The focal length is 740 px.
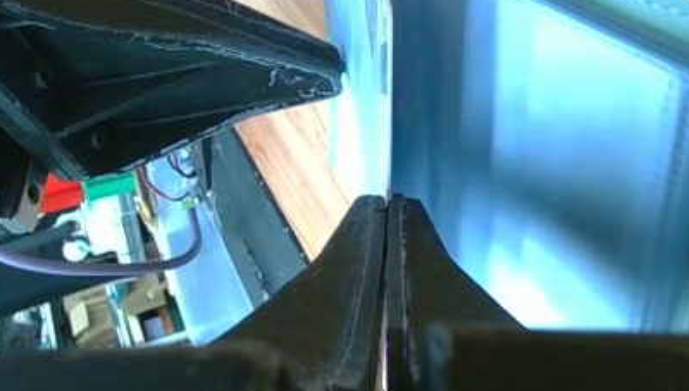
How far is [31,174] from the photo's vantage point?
212 mm

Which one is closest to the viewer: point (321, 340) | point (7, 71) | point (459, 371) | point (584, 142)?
point (459, 371)

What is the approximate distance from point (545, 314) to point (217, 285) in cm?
44.7

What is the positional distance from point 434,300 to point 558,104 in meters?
0.053

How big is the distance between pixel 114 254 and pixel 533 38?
1.511m

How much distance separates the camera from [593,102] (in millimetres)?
119

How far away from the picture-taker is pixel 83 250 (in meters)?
1.534

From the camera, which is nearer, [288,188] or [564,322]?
[564,322]

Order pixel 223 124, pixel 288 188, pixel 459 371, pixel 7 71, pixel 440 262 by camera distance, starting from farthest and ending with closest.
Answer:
pixel 288 188 → pixel 223 124 → pixel 7 71 → pixel 440 262 → pixel 459 371

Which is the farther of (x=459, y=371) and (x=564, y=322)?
(x=564, y=322)

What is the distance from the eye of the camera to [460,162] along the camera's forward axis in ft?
0.537

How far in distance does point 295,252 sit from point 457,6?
22.6 cm

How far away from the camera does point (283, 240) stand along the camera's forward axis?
0.375 m

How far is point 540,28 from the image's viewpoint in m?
0.126

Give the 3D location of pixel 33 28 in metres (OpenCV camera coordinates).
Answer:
(-0.077, -0.042, 0.185)

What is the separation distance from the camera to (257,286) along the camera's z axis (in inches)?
17.26

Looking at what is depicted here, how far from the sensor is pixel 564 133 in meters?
0.128

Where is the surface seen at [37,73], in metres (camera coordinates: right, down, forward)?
(-0.080, -0.032, 0.194)

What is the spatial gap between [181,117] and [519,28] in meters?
0.120

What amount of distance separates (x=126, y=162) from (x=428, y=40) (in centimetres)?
10.3

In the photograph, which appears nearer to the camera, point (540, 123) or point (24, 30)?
point (540, 123)

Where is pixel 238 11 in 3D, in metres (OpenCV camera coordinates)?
(-0.029, -0.050, 0.200)

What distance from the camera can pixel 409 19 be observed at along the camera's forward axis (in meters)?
0.165
